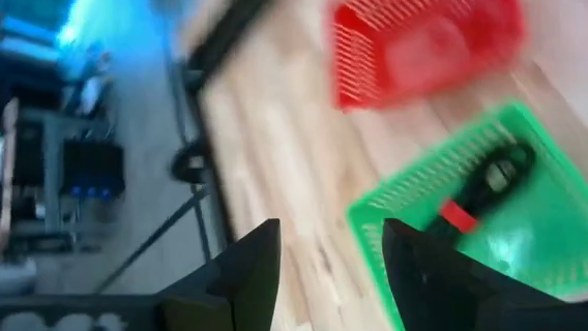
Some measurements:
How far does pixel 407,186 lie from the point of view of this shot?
Pixel 407,186 sits about 27.1 centimeters away.
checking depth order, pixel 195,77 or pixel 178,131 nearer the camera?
It looks like pixel 195,77 is nearer.
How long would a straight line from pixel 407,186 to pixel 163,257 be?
Best guess: 260.7 centimeters.
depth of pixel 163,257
It's roughly 254.1 centimeters from the lens.
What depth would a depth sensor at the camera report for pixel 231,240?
It's about 48.9 centimeters away.
